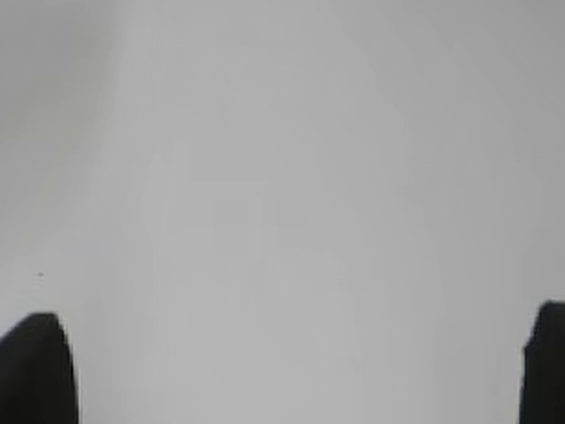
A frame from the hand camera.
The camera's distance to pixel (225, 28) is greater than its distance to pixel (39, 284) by 2.9 inches.
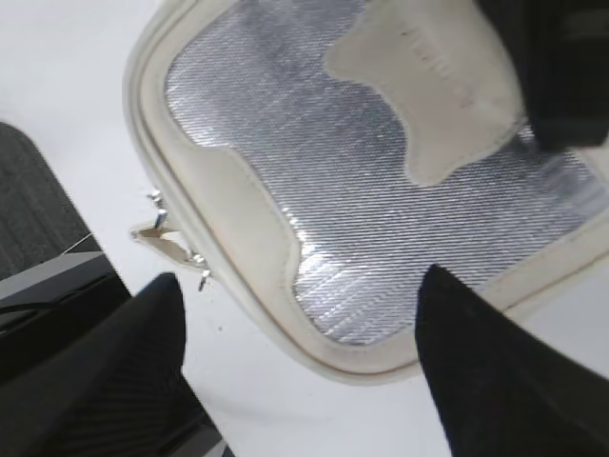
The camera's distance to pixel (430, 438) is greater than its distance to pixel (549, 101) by 5.1 inches.
